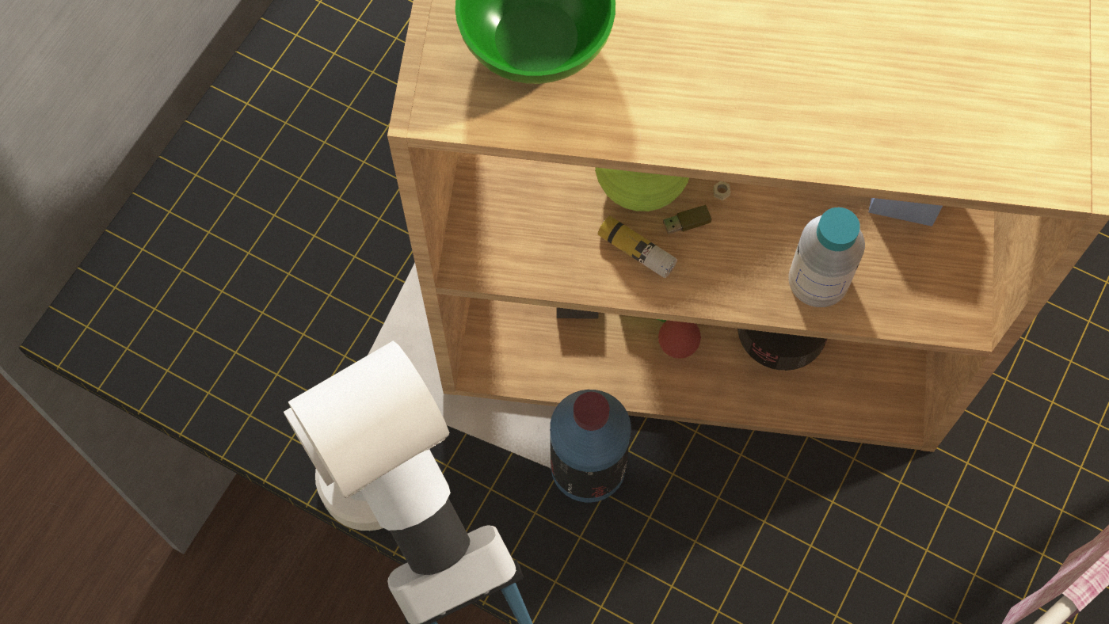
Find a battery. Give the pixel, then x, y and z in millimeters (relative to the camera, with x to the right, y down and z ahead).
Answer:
(637, 246), at (65, -52, 1206)

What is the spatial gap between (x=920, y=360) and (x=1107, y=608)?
27.7cm

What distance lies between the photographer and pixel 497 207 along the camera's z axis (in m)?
1.24

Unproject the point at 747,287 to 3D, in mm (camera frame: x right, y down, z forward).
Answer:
(153, -20, 1211)

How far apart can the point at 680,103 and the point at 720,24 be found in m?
0.07

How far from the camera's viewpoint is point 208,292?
1.49m

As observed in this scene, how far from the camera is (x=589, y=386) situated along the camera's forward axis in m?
1.44

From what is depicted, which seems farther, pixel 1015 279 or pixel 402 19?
pixel 402 19

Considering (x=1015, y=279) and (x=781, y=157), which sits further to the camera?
(x=1015, y=279)

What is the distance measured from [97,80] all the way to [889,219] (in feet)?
2.54

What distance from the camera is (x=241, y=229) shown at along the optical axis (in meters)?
1.52

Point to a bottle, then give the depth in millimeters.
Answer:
(589, 445), 1290 millimeters

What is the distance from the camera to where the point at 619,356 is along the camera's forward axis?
145.0 centimetres

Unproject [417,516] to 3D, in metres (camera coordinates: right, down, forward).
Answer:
(-0.092, 0.139, 1.033)

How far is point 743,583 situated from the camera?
1380mm

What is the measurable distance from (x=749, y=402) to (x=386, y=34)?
0.55m

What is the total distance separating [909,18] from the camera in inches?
40.12

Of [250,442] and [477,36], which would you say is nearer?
[477,36]

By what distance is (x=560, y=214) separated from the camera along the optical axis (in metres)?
1.24
